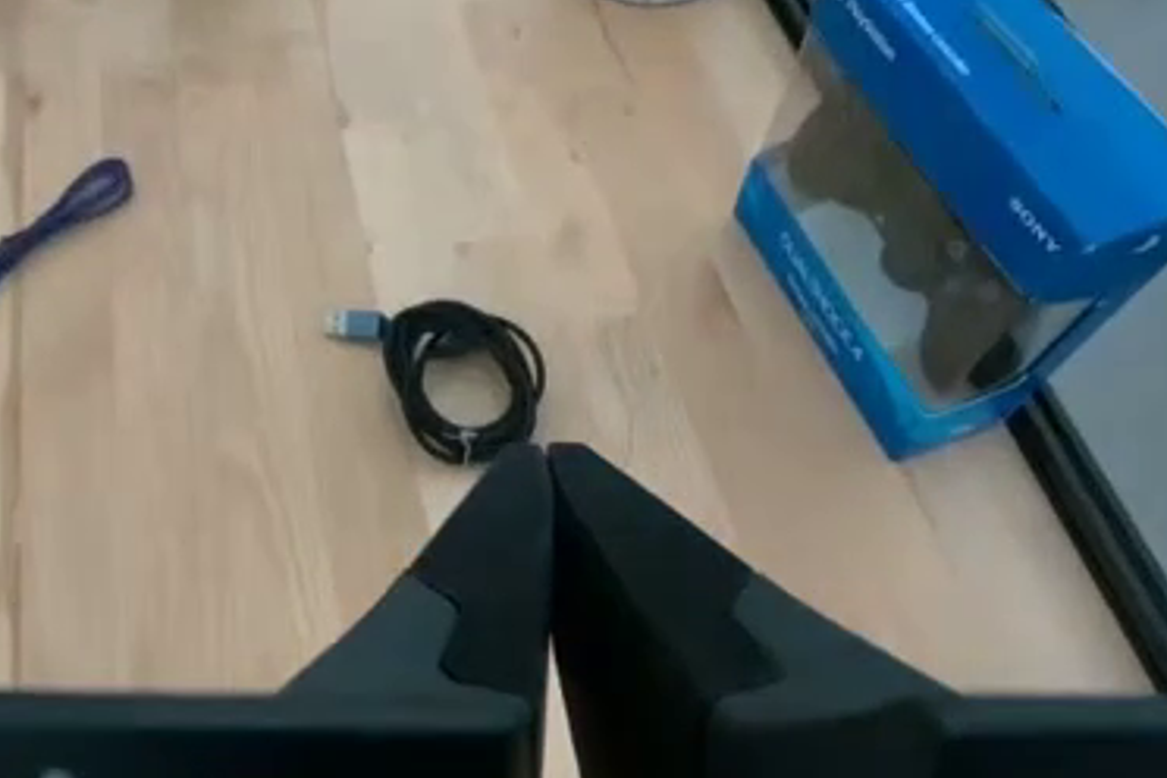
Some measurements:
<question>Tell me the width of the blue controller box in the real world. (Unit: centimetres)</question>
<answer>18.2 cm</answer>
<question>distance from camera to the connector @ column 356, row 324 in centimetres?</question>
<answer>52.8 cm</answer>
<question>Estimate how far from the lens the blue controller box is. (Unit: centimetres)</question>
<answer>38.7 cm</answer>
